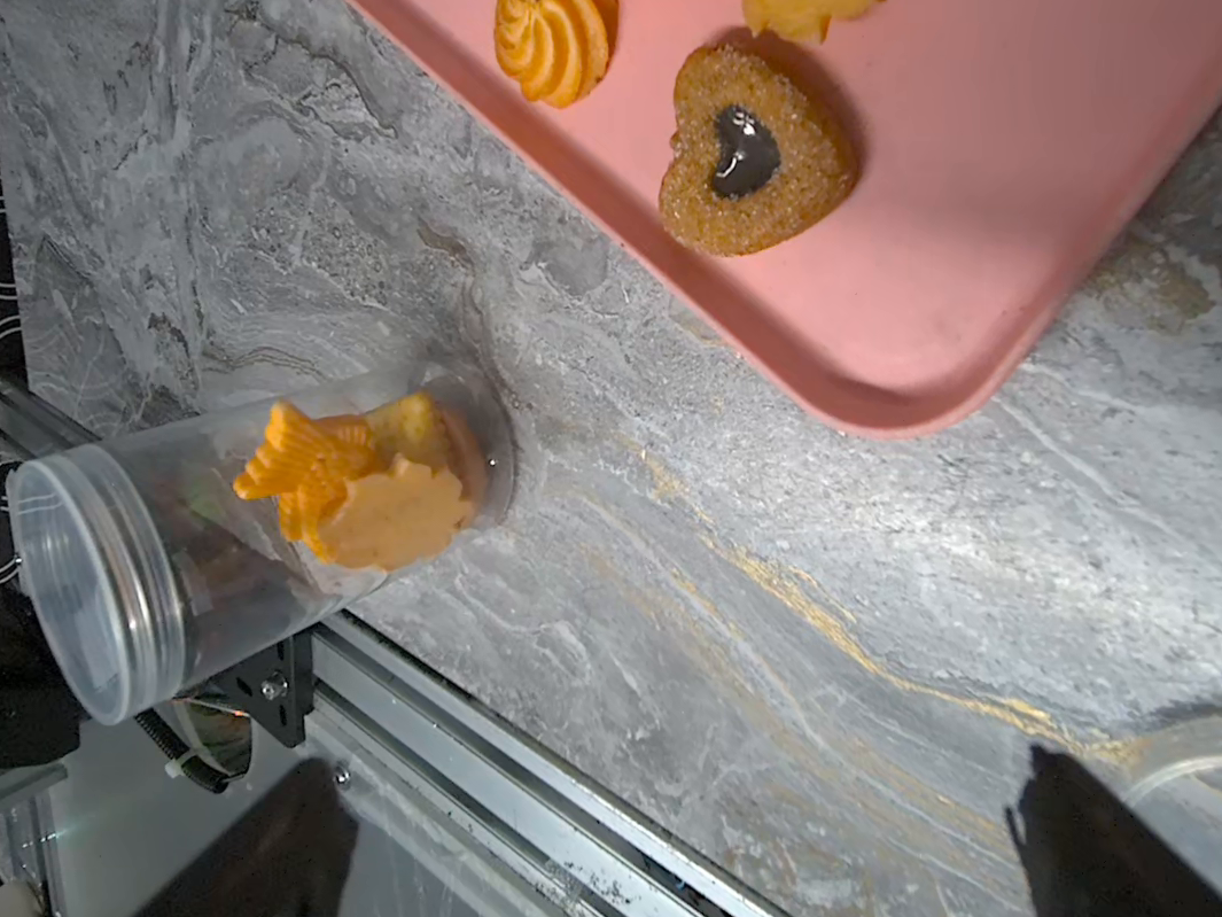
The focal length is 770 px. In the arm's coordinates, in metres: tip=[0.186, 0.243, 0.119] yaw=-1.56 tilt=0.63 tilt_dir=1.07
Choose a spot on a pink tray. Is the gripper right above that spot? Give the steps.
Pink tray: pixel (1112, 51)
Spot straight below the gripper: (943, 521)
Offset right in the picture ≈ 0.028 m
Offset up in the picture ≈ 0.098 m
Picture right, in the arm's axes = (cos(yaw), sin(yaw)) = (cos(-1.56), sin(-1.56)) = (0.011, -1.000)
Picture up, in the arm's axes = (-sin(yaw), cos(yaw)) = (1.000, 0.011)
Move = offset right * picture right + offset up * picture up = 0.028 * (0.011, -1.000) + 0.098 * (1.000, 0.011) = (0.098, -0.027) m
Goal = tip + move = (0.186, 0.243) + (0.098, -0.027) = (0.284, 0.216) m
Length of the move = sqrt(0.098^2 + (-0.027)^2) = 0.102 m
Lined up (within 0.02 m)? 0.102 >= 0.02, so no
